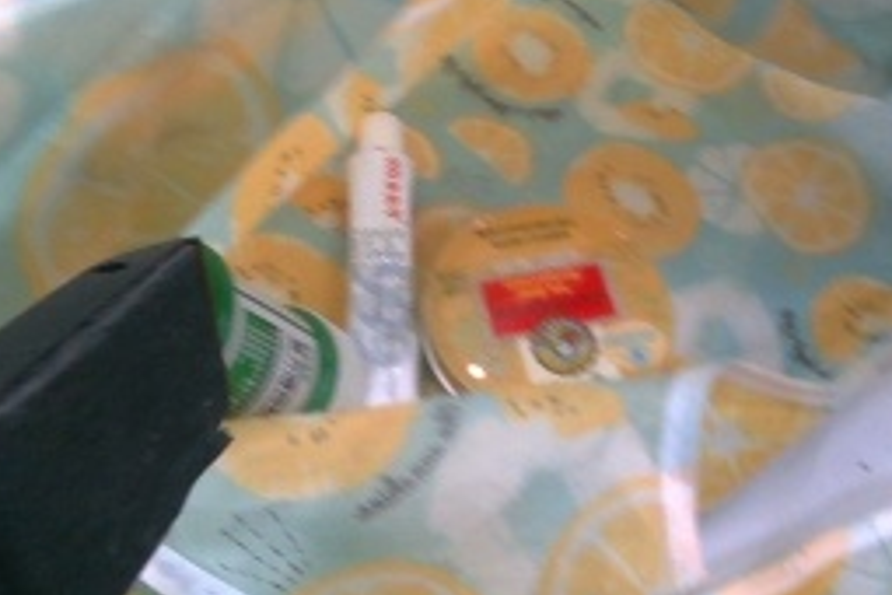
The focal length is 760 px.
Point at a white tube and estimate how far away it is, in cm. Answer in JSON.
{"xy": [379, 260], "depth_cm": 21.3}
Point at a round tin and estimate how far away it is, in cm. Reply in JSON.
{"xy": [547, 299], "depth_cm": 21.1}
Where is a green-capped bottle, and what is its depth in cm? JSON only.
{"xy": [274, 355], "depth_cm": 16.6}
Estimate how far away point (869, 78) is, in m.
0.243
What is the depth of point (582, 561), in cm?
15.8
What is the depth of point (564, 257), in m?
0.218
